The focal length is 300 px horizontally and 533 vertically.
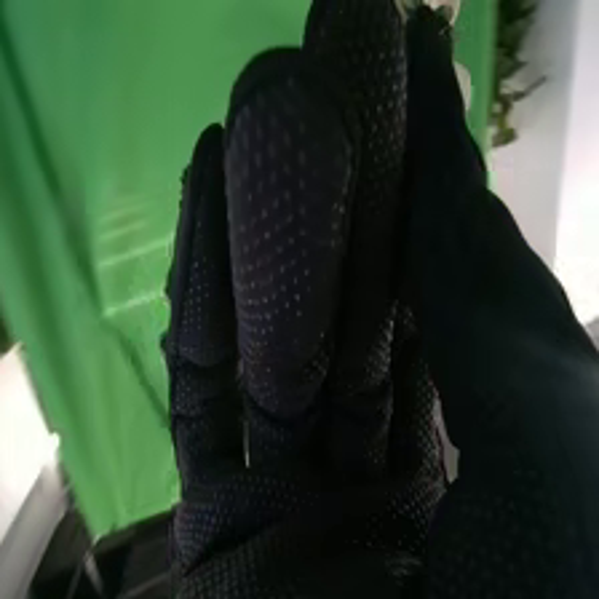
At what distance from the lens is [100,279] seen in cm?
113.1

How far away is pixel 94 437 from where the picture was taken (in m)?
1.244

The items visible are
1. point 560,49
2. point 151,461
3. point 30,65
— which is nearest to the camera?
point 30,65

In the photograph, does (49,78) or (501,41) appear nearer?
(49,78)

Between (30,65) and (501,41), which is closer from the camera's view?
(30,65)

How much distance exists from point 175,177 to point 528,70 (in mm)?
2709

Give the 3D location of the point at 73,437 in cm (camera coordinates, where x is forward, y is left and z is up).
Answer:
(122.4, 93.6, -32.1)

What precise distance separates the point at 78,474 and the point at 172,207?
2.526ft

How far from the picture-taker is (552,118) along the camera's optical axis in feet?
7.730

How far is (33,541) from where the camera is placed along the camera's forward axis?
2892mm

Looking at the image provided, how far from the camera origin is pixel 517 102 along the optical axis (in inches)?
98.30

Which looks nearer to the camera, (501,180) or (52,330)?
(52,330)

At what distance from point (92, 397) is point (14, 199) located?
47.3 cm

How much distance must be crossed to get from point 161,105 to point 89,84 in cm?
23.5

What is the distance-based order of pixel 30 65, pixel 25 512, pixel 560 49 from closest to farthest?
pixel 30 65
pixel 560 49
pixel 25 512

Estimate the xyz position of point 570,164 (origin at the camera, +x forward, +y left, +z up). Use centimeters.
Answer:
(233.5, -209.1, 58.3)

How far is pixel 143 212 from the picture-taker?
1.121 m

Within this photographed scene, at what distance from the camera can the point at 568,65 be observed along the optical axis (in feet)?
7.200

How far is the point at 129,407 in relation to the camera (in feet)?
4.096

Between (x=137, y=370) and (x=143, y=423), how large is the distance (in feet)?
0.467

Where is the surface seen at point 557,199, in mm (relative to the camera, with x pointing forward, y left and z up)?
(2459, -2094, 454)

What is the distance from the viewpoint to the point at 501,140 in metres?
2.669

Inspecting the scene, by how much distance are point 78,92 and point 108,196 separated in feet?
0.681
